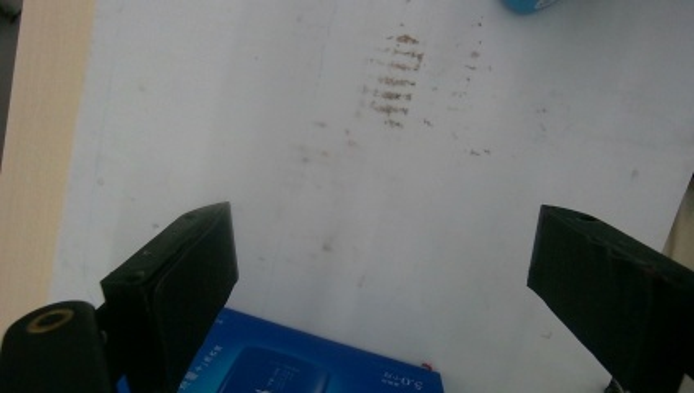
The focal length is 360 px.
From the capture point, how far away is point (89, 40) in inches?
12.00

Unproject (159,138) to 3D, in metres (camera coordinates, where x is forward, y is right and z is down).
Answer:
(0.304, -0.161, -0.050)

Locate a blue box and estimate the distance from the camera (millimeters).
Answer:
[295,369], 251 millimeters

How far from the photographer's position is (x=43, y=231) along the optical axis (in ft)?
1.06

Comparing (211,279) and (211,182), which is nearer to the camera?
(211,279)

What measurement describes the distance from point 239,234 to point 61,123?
0.625 feet

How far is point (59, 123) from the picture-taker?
0.31 metres

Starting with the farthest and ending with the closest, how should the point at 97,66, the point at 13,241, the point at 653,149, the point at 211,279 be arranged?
the point at 13,241 → the point at 97,66 → the point at 653,149 → the point at 211,279

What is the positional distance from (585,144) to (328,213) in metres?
0.20

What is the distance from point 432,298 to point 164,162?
25.4 cm

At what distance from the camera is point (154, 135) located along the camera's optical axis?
0.30m

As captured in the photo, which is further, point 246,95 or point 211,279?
point 246,95

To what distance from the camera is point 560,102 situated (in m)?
0.27

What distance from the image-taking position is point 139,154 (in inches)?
12.09

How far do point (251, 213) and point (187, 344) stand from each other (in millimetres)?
235

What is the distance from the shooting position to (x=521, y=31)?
265mm

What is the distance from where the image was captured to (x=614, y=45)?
0.26 meters

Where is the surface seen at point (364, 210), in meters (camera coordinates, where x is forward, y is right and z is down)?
(0.289, 0.014, 0.011)
